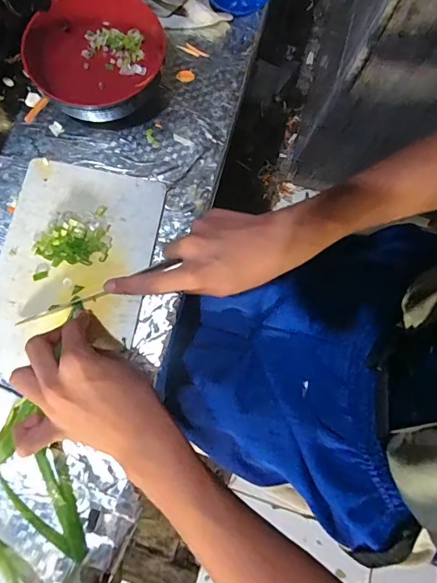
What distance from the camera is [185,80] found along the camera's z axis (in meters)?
0.46

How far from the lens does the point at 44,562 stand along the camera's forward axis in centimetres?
40.5

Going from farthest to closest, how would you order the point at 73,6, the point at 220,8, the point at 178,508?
the point at 220,8 → the point at 73,6 → the point at 178,508

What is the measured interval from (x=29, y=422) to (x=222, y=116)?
35.4 cm

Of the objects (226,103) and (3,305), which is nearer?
(3,305)

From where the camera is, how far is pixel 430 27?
44.6cm

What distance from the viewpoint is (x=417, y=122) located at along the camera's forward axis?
604 millimetres

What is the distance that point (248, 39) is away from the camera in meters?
0.47

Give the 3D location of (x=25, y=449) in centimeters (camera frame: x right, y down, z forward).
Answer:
(-15.0, 11.7, 34.9)

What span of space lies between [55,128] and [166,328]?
9.87 inches

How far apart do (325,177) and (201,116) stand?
1.890 feet

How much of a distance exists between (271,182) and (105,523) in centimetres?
85.5

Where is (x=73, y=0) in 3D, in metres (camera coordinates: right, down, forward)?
(-0.155, -0.310, 0.394)

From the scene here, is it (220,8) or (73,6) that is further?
(220,8)

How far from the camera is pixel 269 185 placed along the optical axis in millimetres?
1073

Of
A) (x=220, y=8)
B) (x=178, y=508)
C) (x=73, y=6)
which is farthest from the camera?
(x=220, y=8)

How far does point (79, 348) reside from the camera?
13.54 inches

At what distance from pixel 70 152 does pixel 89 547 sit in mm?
372

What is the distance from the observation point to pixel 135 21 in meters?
0.42

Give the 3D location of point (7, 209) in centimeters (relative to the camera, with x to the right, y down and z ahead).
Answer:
(-22.3, -8.8, 42.5)

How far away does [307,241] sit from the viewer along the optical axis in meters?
0.37

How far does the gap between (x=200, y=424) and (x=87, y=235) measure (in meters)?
0.23

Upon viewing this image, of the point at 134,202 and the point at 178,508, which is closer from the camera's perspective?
the point at 178,508
